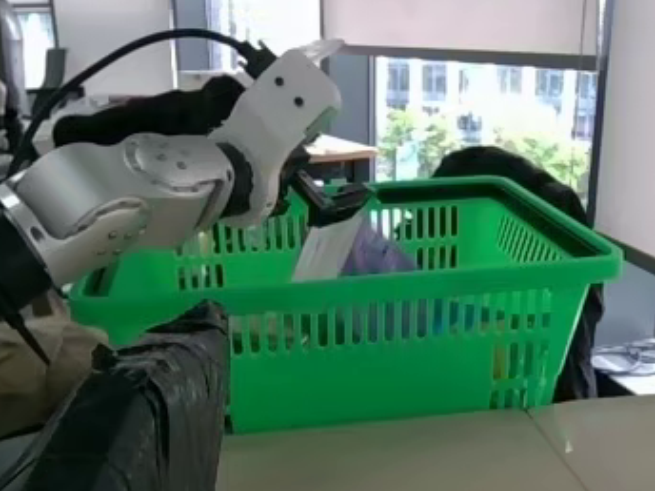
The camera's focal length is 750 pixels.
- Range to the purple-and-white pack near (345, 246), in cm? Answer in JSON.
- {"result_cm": 52.6}
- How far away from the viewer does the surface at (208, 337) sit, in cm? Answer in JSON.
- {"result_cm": 9.5}
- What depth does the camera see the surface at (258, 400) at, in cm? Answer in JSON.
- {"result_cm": 55.0}
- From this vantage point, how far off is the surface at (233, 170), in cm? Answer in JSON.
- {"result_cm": 40.2}
